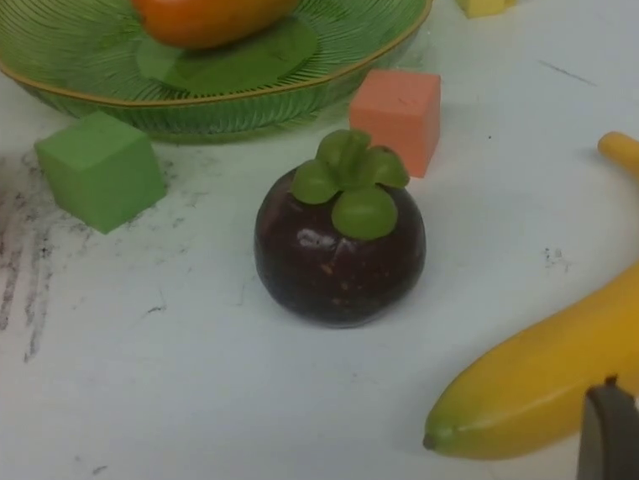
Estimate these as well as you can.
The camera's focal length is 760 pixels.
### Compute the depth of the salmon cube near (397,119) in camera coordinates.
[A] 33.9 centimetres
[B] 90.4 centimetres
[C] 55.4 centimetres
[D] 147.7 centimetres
[A] 33.9 centimetres

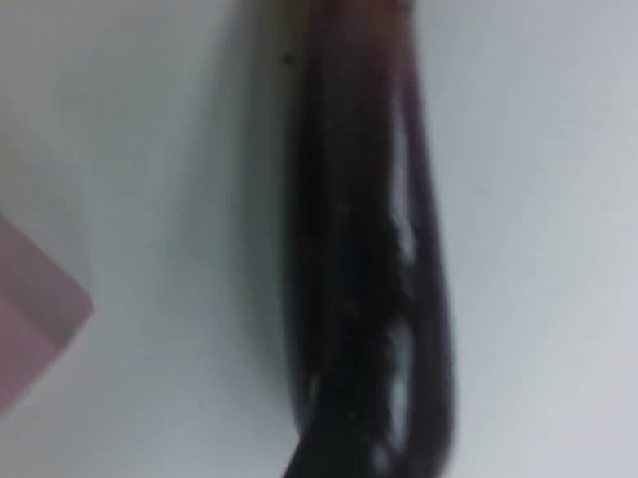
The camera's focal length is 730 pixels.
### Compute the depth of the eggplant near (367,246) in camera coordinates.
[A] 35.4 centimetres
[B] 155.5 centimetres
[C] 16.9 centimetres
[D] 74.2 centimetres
[C] 16.9 centimetres

